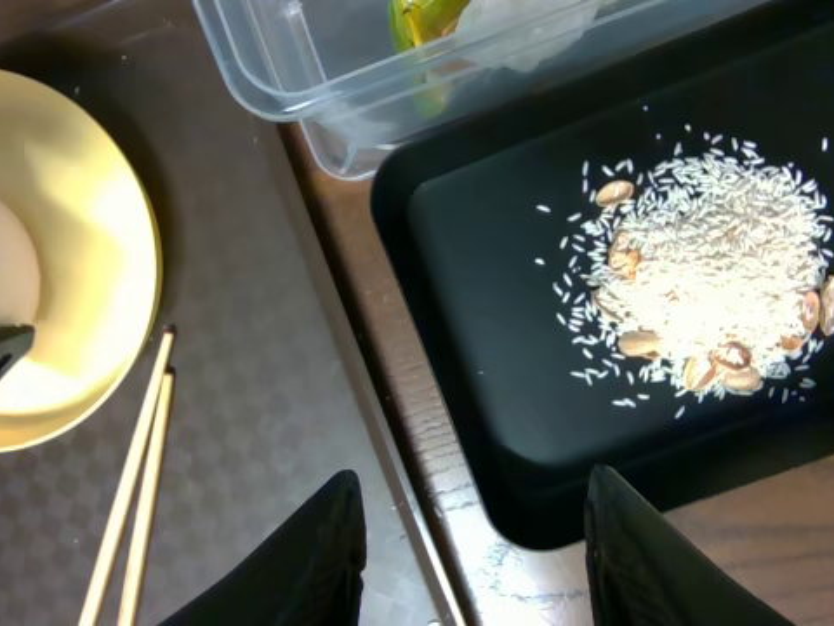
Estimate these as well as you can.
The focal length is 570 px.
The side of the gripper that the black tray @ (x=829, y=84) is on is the right.
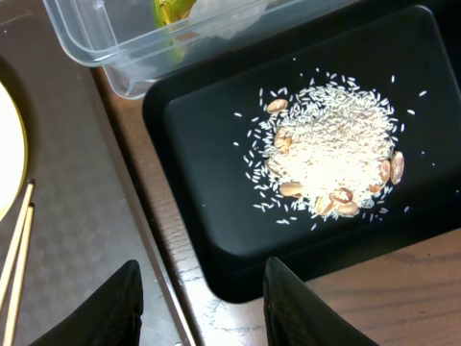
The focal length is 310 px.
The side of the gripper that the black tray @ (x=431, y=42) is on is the right.
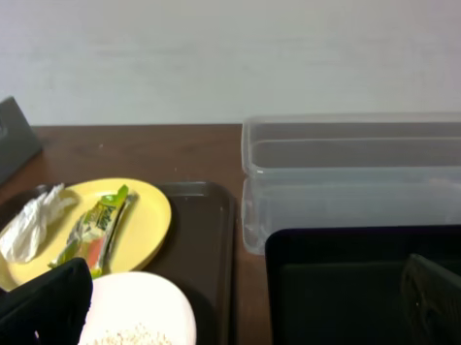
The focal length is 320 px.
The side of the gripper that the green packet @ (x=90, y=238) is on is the left.
